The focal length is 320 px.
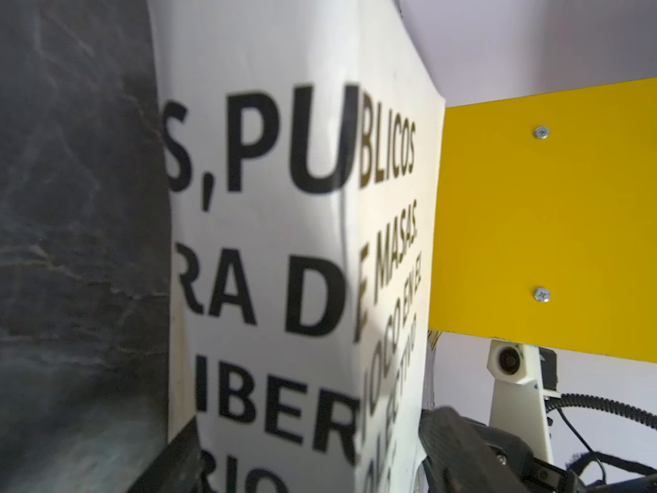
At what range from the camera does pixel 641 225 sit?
0.24m

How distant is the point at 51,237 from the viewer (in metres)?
0.08

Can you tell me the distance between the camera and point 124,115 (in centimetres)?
9.9

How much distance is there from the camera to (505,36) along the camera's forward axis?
1.425 feet

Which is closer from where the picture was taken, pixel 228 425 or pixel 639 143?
pixel 228 425

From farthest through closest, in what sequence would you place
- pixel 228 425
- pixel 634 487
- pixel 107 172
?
pixel 634 487 > pixel 107 172 > pixel 228 425

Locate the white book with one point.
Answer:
(291,261)

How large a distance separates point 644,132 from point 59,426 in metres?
0.38

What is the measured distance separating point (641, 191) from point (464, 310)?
151mm

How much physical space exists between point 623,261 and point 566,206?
0.173 feet

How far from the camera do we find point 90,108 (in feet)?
0.29

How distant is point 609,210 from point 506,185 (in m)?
0.07

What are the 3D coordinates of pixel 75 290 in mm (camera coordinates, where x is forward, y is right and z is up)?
(88, -71, -12)

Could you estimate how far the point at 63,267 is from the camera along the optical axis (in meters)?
0.09

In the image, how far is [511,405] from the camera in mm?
267

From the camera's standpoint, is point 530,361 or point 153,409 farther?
point 530,361

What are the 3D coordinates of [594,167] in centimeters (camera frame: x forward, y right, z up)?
(26.0, 21.1, 5.8)

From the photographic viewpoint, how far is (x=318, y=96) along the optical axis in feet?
0.16
